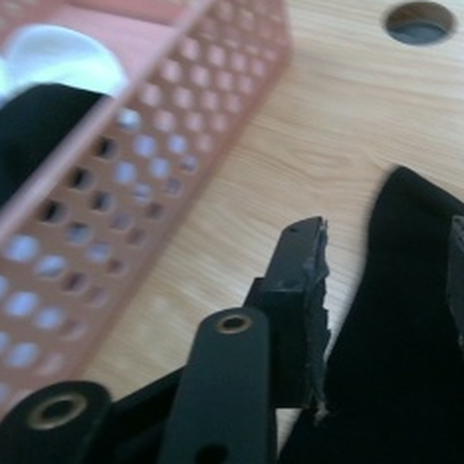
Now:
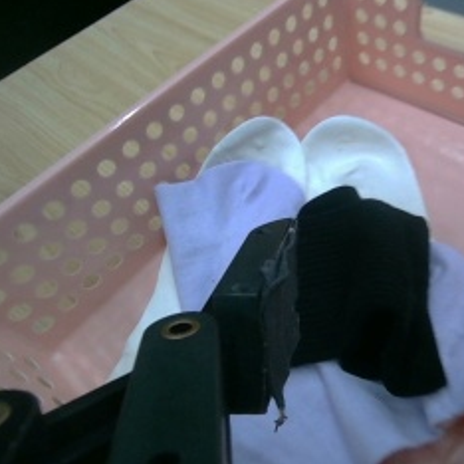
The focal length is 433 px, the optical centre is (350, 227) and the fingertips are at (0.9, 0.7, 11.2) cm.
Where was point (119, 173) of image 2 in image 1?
out of view
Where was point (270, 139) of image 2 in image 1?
out of view
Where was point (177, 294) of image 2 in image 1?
out of view
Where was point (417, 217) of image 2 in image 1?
[97, 93]
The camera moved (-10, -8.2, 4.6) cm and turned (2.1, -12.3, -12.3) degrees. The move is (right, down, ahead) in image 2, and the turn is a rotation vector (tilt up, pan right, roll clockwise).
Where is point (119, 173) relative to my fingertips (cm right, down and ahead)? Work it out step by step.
Same point in image 1: out of view, so can't triangulate
Estimated depth ≈ 21.5 cm
Right of the camera = (x - centre x) · depth / focal length = (119 - 350) · 21.5 / 433 = -11.5 cm
Down from the camera = (y - centre y) · depth / focal length = (173 - 227) · 21.5 / 433 = -2.7 cm
From the fingertips = (right, down, depth) - fingertips = (-11.5, -2.7, 21.5) - (0.9, 0.7, 11.2) = (-12.4, -3.4, 10.3) cm
Would closing now pinch that exact spot? no
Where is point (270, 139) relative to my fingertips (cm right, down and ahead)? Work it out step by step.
Same point in image 1: out of view, so can't triangulate
Estimated depth ≈ 26.7 cm
Right of the camera = (x - centre x) · depth / focal length = (270 - 350) · 26.7 / 433 = -4.9 cm
Down from the camera = (y - centre y) · depth / focal length = (139 - 227) · 26.7 / 433 = -5.4 cm
From the fingertips = (right, down, depth) - fingertips = (-4.9, -5.4, 26.7) - (0.9, 0.7, 11.2) = (-5.8, -6.1, 15.5) cm
Would closing now pinch that exact spot? no
